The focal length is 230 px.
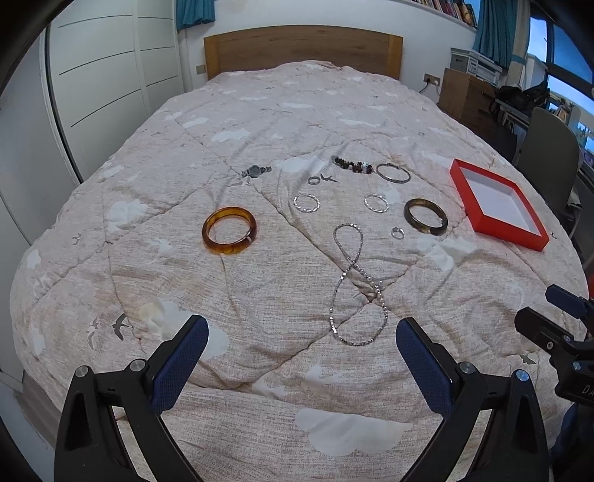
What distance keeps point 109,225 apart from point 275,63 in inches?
68.99

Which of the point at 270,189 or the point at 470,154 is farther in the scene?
the point at 470,154

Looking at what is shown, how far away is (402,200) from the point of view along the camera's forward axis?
34.8 centimetres

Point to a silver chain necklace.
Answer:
[355,286]

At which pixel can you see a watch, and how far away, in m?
(255, 171), 0.389 m

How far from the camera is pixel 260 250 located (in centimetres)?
28.6

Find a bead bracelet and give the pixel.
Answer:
(353, 165)

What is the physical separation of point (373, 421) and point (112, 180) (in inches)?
26.71

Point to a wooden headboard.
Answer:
(303, 48)

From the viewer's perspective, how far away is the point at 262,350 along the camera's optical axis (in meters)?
0.205

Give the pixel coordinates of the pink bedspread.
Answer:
(260, 122)

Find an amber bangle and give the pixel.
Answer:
[229, 231]

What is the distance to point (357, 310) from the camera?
0.762 ft

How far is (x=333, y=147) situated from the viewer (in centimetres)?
45.7

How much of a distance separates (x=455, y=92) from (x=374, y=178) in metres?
1.838

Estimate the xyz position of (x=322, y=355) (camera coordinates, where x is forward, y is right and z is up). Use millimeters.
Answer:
(203, 20, -99)

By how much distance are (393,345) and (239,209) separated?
0.267 metres

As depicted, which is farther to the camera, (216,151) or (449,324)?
(216,151)

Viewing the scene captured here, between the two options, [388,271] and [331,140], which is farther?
[331,140]

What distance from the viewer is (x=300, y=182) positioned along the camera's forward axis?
36.6 cm

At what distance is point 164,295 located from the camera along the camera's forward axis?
237 millimetres

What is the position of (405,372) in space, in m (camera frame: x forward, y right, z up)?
(0.182, 0.100, -0.115)

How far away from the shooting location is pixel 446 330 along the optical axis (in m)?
0.202
